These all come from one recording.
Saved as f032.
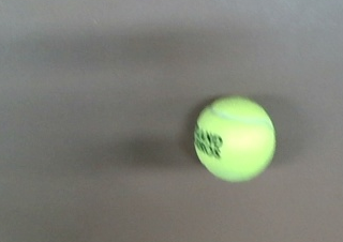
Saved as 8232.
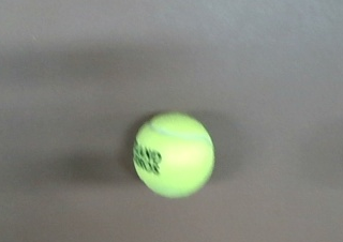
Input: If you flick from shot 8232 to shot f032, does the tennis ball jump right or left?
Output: Right.
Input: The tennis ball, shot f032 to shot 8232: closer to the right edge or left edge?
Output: Left edge.
